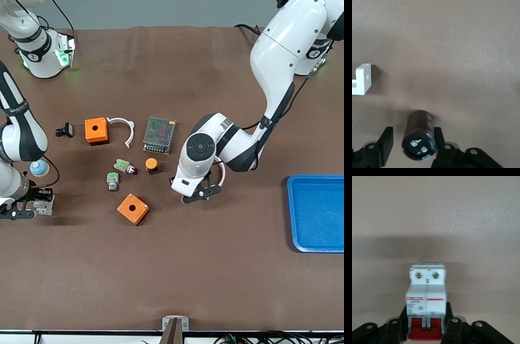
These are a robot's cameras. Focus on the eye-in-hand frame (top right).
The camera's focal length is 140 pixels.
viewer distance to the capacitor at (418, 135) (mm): 117
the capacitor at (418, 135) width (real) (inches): 1.0
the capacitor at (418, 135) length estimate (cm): 4.9
